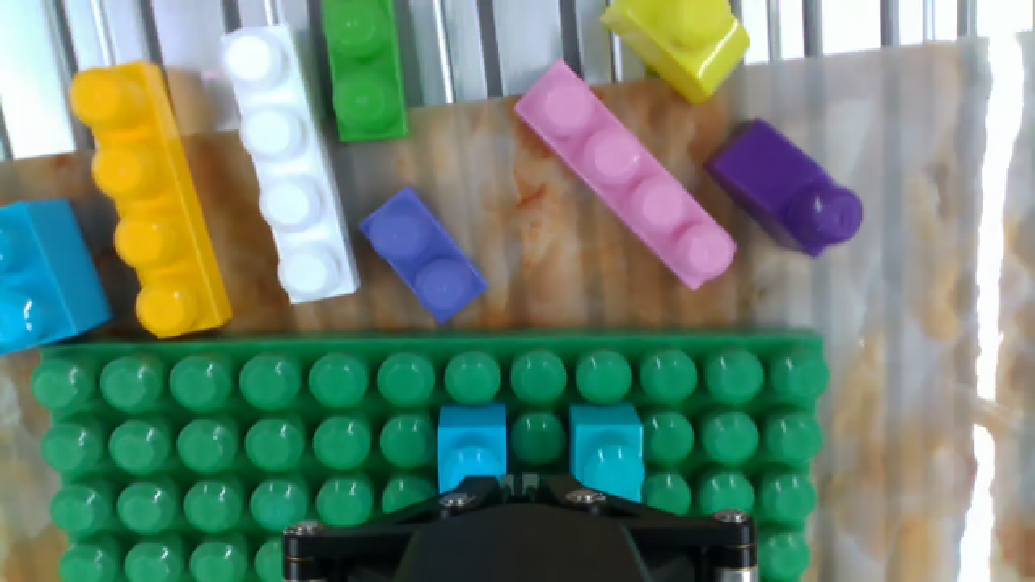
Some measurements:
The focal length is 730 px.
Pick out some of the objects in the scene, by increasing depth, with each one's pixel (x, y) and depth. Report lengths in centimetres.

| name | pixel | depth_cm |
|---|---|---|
| yellow lego brick | [694, 46] | 32.0 |
| small green lego brick | [361, 36] | 32.1 |
| yellow lego brick | [139, 162] | 32.5 |
| pink lego brick | [558, 107] | 32.8 |
| white lego brick | [298, 191] | 32.9 |
| light blue lego brick | [607, 442] | 33.0 |
| light blue lego brick | [50, 290] | 33.1 |
| light blue lego brick | [471, 440] | 33.3 |
| dark purple lego brick | [403, 230] | 33.5 |
| dark purple lego brick | [775, 181] | 34.6 |
| green lego baseplate | [175, 461] | 36.7 |

